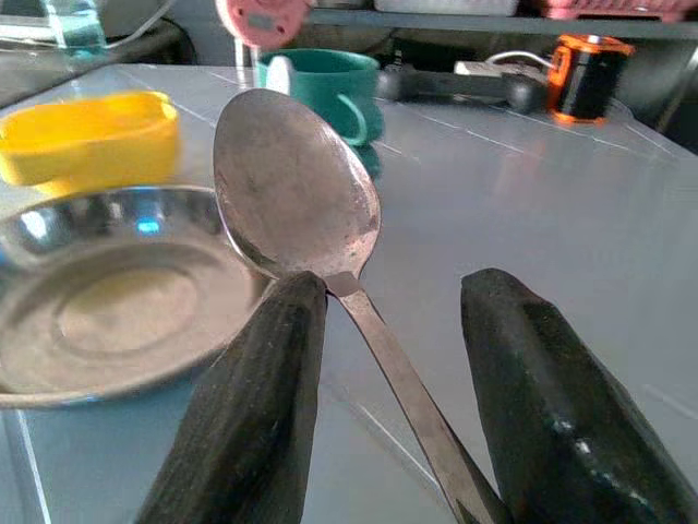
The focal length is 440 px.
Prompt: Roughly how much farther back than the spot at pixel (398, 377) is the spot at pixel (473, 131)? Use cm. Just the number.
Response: 38.7

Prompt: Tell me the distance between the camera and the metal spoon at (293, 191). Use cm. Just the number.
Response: 14.5

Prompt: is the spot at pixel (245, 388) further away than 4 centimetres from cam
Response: Yes.

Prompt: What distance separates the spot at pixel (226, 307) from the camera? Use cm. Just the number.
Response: 22.1

